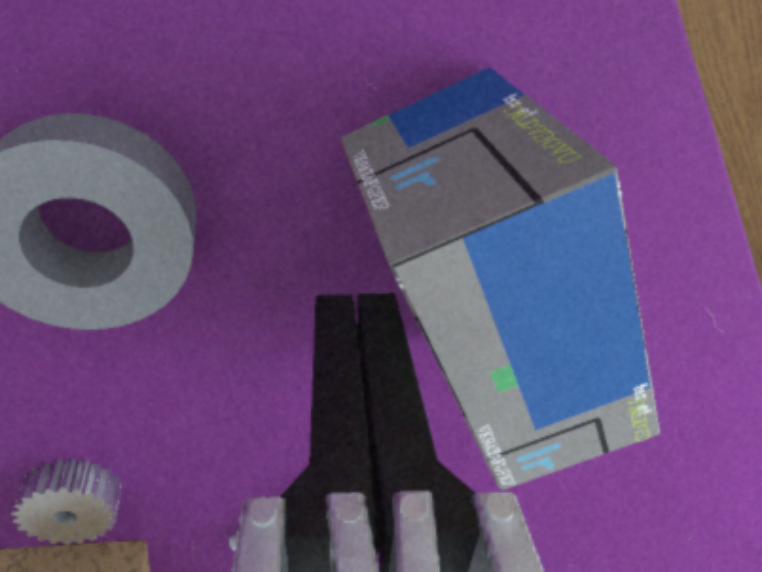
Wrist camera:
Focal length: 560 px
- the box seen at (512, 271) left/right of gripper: right
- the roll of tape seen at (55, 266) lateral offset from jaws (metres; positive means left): +0.091
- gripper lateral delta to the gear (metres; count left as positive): +0.114
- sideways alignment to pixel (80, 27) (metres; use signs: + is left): +0.073
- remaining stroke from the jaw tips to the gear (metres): 0.017
